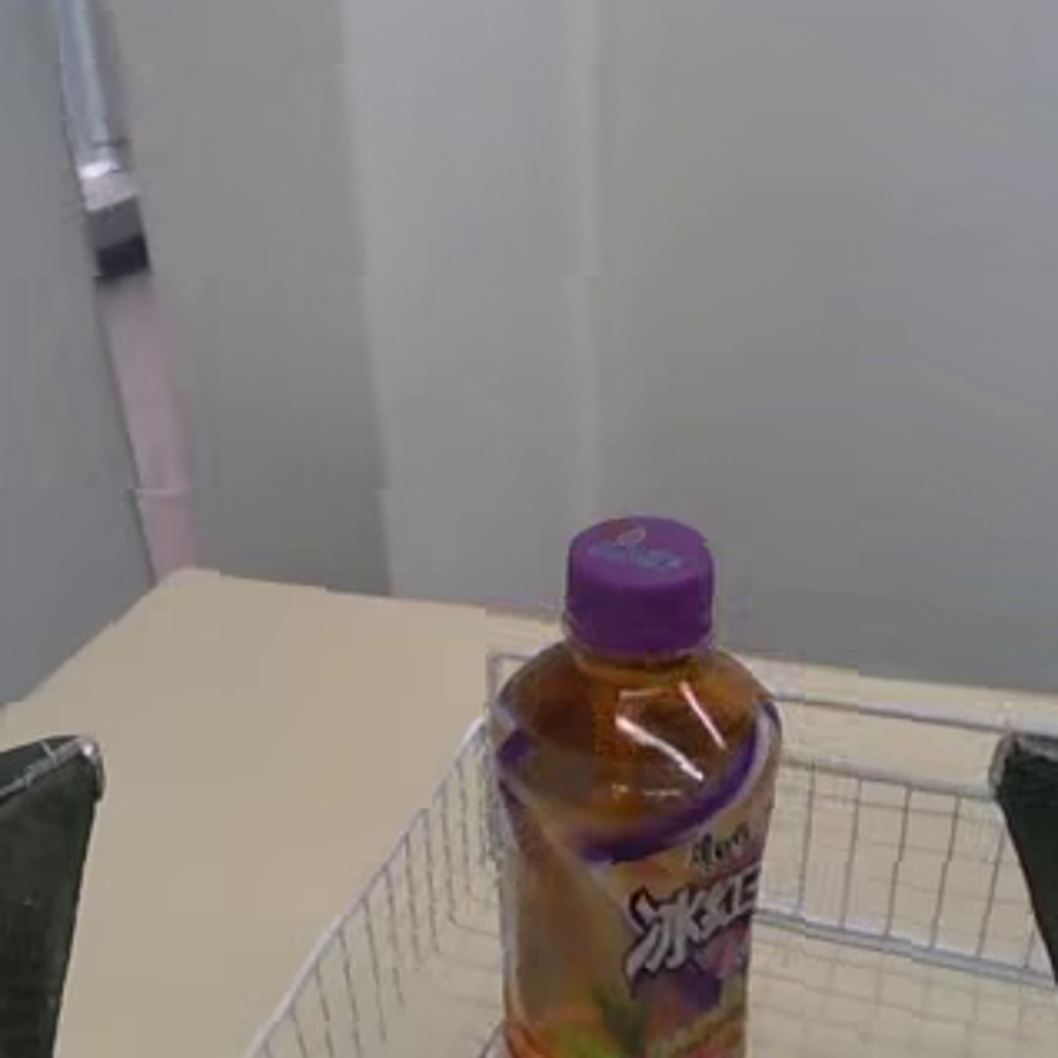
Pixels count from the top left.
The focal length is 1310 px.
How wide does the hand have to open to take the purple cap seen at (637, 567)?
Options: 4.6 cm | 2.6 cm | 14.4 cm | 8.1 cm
2.6 cm
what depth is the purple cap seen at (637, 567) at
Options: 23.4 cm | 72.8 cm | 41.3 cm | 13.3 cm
23.4 cm
